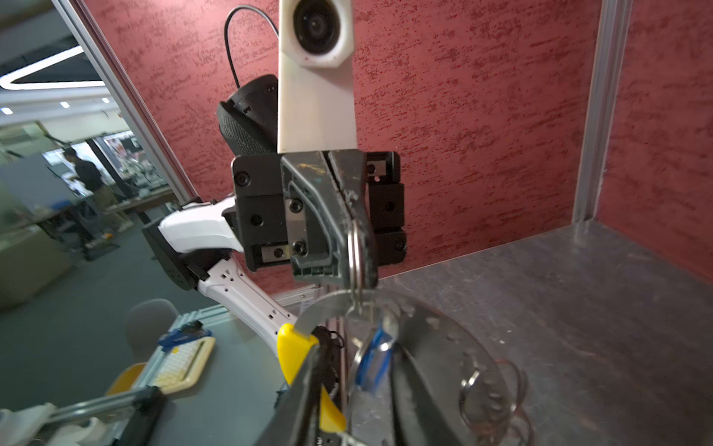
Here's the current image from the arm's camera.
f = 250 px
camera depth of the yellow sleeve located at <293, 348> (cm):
9
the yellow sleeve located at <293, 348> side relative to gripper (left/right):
left
